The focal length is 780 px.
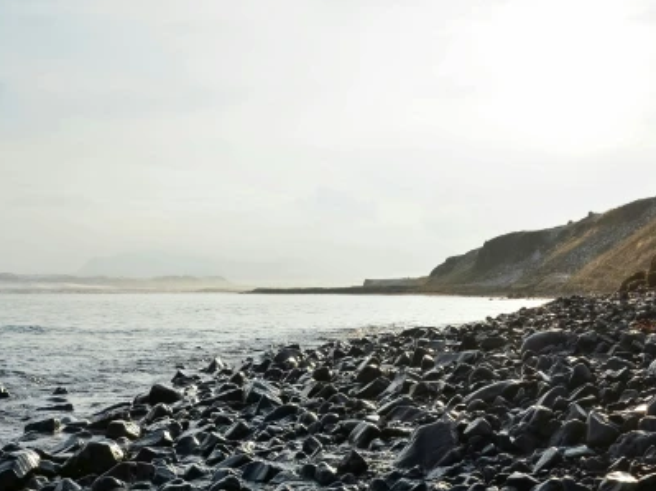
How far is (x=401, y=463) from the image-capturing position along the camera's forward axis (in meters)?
7.18

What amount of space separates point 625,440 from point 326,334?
2142 centimetres

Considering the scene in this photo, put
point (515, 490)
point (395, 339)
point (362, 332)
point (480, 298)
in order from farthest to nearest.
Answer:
1. point (480, 298)
2. point (362, 332)
3. point (395, 339)
4. point (515, 490)

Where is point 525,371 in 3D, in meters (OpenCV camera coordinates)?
(2.59, 1.71, 10.78)

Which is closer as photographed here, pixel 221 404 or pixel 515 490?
pixel 515 490

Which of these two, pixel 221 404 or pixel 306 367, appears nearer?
pixel 221 404

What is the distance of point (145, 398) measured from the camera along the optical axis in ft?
39.7

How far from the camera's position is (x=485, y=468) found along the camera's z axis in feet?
21.2

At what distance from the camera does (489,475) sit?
20.4 feet

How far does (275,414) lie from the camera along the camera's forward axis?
1035 cm

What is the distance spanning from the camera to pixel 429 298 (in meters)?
73.3

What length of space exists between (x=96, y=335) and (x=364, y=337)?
9395 millimetres

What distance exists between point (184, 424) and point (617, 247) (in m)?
64.8

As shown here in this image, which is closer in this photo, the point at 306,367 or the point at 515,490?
the point at 515,490

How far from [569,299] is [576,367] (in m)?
20.8

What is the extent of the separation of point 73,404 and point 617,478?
367 inches

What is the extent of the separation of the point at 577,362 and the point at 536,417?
3.79 metres

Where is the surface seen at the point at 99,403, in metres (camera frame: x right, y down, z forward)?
(-3.81, 2.64, 12.51)

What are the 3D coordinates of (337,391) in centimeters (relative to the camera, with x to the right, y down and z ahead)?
(14, 222, 1182)

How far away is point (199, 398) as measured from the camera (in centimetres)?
1242

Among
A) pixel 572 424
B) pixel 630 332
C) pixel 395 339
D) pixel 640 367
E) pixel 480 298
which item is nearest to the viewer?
pixel 572 424

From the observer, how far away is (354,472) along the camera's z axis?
23.0ft

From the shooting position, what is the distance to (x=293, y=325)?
32.7m
